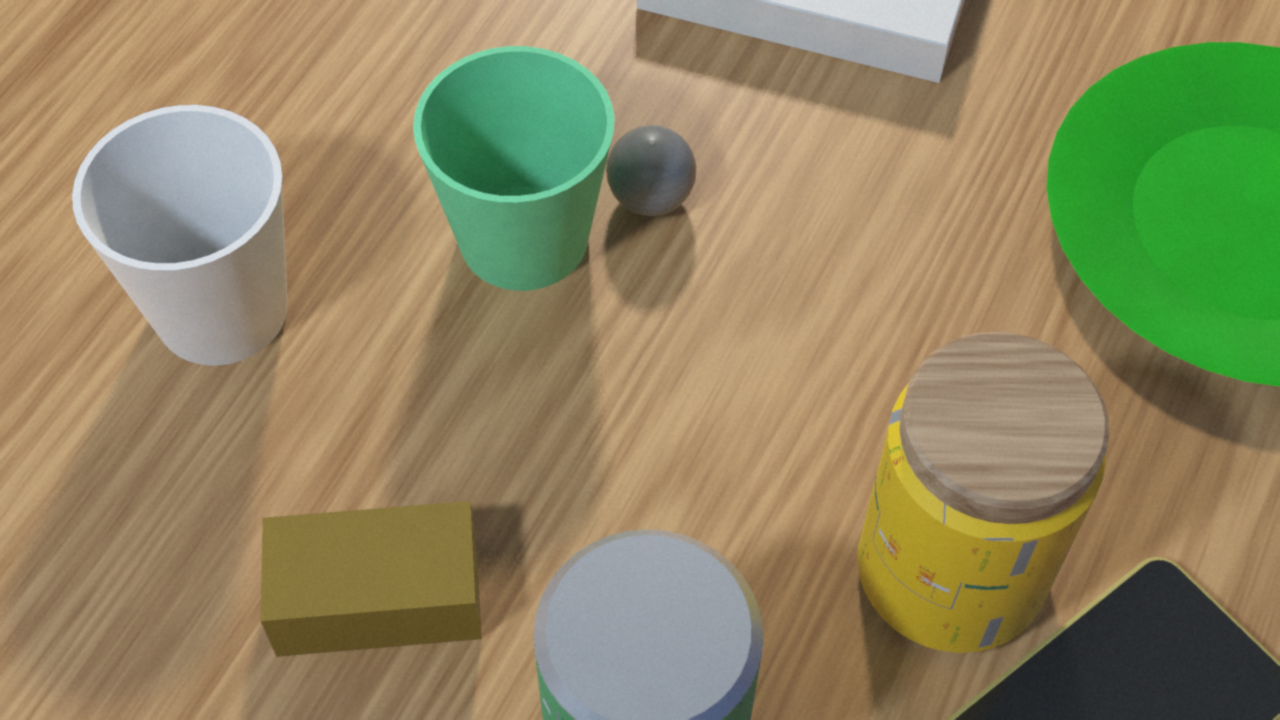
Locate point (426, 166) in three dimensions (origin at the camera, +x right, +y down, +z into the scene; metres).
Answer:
(-0.085, -0.077, 0.704)

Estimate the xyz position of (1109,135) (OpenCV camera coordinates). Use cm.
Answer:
(21.3, -10.2, 79.9)

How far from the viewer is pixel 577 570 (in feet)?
1.888

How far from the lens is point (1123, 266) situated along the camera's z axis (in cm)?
76.1

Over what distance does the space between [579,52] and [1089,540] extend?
13.00 inches

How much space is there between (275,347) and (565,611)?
0.240 metres

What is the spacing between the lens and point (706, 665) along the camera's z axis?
55.8cm

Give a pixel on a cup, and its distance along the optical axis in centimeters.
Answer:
(517, 150), 77.4 centimeters

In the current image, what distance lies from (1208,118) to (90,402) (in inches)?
20.21

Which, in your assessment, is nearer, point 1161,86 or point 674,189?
point 674,189

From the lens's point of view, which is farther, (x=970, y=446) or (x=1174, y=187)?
(x=1174, y=187)

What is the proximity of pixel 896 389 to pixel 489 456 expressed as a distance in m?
0.173

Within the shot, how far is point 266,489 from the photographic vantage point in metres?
0.714

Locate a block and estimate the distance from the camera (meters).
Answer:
(370, 578), 0.656 meters

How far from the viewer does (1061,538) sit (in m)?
0.603

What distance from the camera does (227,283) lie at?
68.6 cm

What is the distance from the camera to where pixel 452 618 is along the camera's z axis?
66.1cm

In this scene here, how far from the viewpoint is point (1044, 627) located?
68.4cm

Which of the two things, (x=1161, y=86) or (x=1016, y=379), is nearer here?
(x=1016, y=379)
